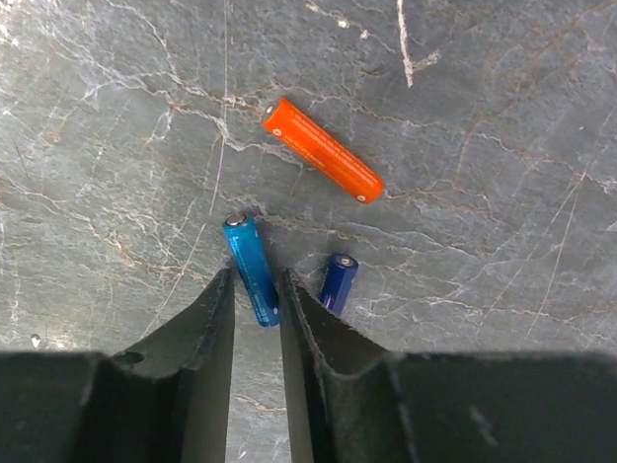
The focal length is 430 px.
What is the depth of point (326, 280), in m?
0.151
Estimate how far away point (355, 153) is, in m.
0.136
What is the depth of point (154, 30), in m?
0.115
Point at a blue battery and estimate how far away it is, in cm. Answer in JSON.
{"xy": [238, 225], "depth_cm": 13.6}
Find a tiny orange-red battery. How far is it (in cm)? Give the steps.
Location: (288, 124)
Edges: (268, 108), (376, 197)
Size in pixels = sqrt((376 - 268)**2 + (197 - 108)**2) = 140 px
Actual size ~ 4.3 cm
Depth = focal length * actual size / size in pixels = 430 * 4.3 / 140 = 13.2 cm
